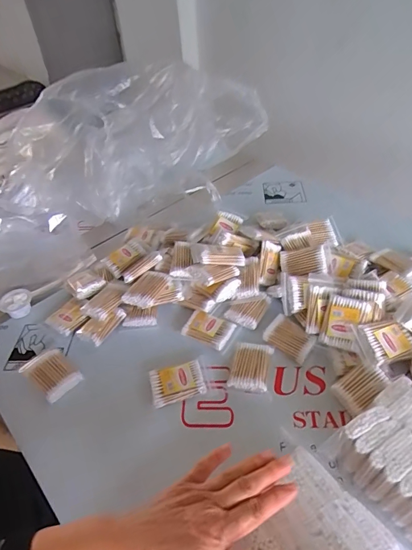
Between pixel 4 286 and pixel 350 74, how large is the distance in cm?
106.3

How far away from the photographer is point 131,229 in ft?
2.52

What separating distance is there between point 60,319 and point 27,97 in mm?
777

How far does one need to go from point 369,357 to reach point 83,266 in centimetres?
52.2

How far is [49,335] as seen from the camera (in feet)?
2.03

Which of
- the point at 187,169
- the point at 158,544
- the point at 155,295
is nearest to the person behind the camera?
the point at 158,544

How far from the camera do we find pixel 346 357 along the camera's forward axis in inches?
21.14

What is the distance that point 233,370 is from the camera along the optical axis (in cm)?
53.8

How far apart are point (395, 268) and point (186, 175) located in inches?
18.49

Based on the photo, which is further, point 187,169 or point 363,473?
point 187,169

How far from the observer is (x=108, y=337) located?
60.8 cm

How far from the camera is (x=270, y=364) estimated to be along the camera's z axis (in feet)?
1.79

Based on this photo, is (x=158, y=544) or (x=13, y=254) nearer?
(x=158, y=544)

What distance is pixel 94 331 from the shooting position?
1.958ft

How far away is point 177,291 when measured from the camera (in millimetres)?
634

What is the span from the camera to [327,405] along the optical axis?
0.51m

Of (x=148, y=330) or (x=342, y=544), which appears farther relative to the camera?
(x=148, y=330)

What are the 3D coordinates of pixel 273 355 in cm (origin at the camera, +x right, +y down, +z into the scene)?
(10.0, 11.9, 55.9)

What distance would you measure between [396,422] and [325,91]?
38.94 inches

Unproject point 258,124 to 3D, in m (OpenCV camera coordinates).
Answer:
(0.144, -0.412, 1.037)

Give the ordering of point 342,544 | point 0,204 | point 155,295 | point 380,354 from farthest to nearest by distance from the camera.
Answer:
point 0,204, point 155,295, point 380,354, point 342,544

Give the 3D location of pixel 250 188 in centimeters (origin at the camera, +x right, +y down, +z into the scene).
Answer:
(10.5, -20.3, 89.0)

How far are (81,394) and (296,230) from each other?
44.2 cm
